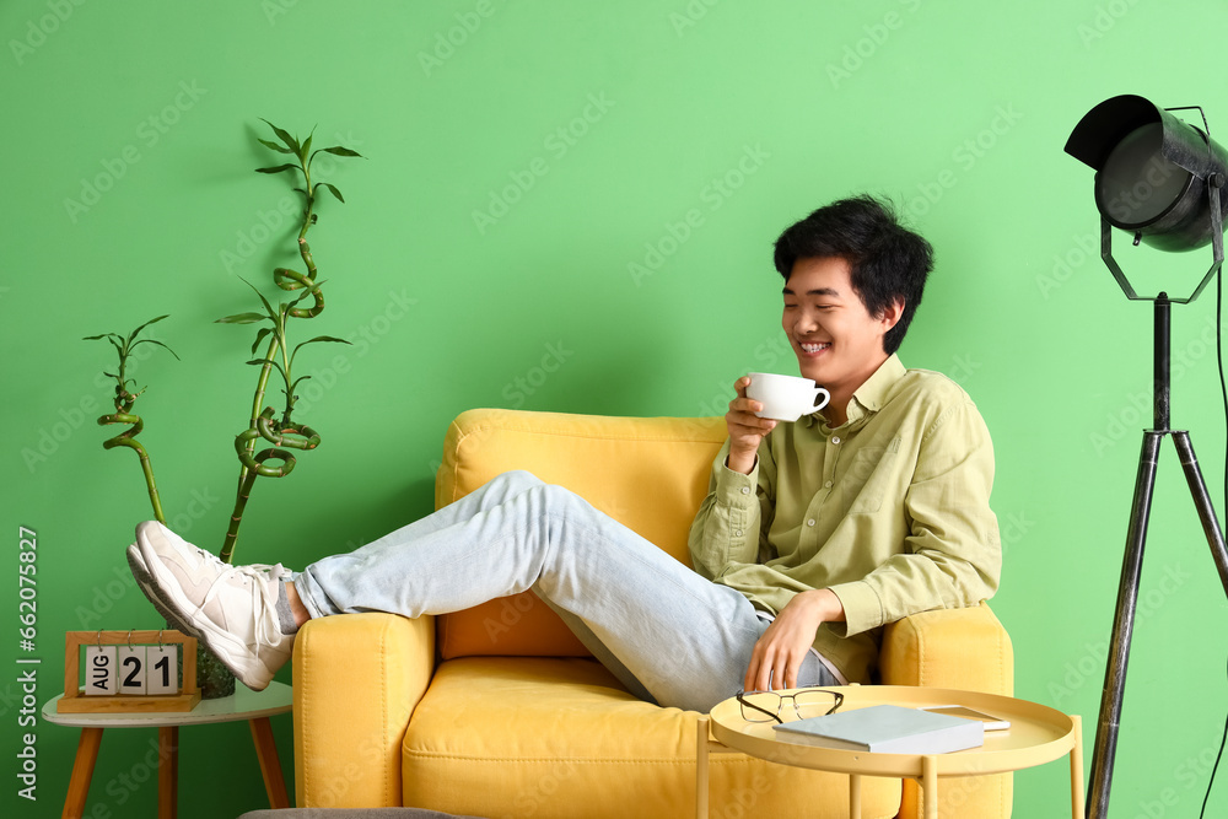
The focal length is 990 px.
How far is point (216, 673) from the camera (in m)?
1.828
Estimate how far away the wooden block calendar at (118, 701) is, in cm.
174.5
